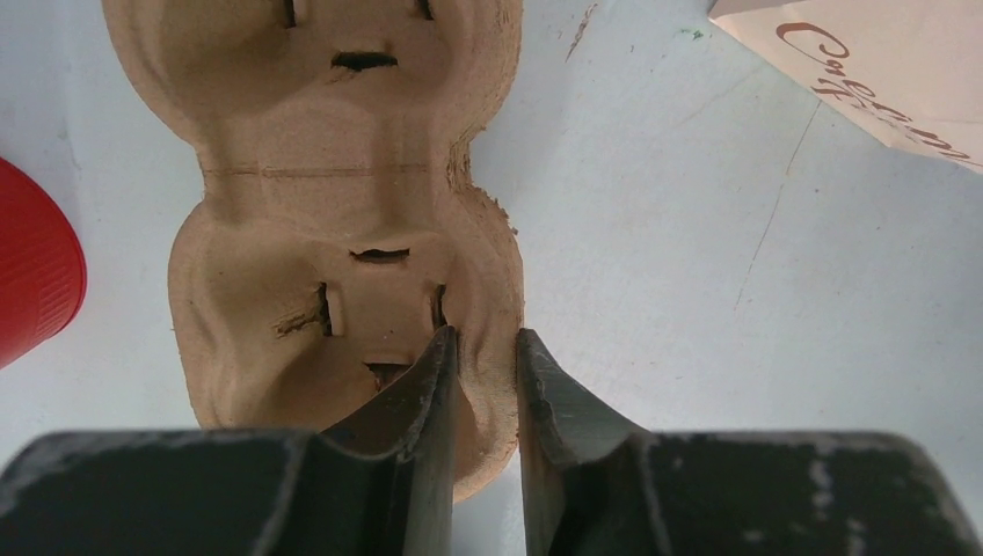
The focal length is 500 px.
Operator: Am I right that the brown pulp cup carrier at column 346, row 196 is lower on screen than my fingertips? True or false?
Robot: False
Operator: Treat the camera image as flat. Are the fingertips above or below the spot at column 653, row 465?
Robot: Above
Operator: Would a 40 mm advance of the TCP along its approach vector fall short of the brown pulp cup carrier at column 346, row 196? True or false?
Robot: False
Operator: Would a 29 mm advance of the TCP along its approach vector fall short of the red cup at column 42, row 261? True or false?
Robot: True
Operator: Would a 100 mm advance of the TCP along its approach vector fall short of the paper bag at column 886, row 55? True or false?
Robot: False
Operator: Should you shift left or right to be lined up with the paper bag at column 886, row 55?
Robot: Right
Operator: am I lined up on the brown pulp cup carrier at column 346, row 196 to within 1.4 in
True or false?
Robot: False
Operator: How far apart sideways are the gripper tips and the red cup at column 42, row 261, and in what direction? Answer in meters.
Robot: 0.192 m left
